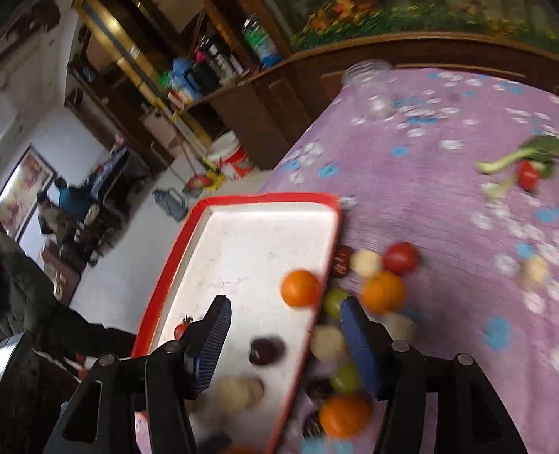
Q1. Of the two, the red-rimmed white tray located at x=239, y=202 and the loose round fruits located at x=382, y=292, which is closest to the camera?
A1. That's the loose round fruits.

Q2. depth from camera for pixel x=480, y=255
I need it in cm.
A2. I'd say 15.5 centimetres.

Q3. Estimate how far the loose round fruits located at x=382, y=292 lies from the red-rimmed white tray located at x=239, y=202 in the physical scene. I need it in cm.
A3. approx 20.8 centimetres

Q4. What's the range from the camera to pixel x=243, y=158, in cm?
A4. Maybe 179.9 centimetres.

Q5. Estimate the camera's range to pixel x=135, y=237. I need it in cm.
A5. About 245.8 centimetres.

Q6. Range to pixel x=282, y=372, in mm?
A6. 180 millimetres or so.

